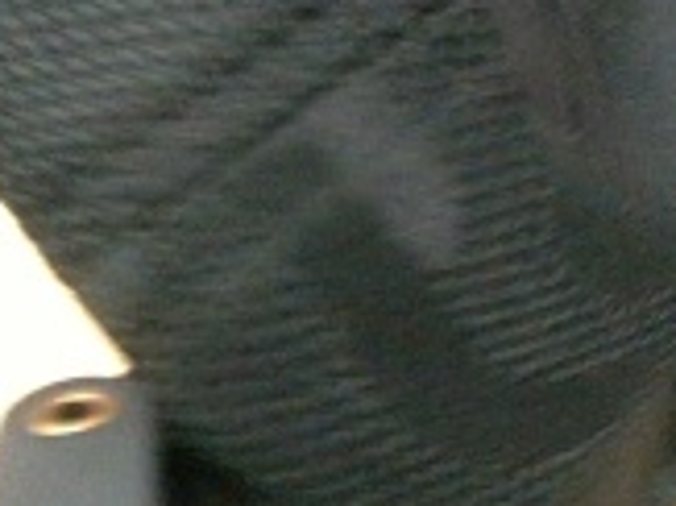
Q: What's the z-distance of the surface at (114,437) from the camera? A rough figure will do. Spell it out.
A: Seven centimetres.
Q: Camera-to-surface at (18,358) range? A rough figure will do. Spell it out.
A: Thirty-nine centimetres.
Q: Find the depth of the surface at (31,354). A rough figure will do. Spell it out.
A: Thirty-nine centimetres.
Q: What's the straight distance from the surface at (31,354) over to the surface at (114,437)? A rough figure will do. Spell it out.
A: Thirty-four centimetres.
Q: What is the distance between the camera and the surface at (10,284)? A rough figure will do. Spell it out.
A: Forty-four centimetres.
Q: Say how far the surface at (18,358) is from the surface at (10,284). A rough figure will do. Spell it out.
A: Six centimetres.
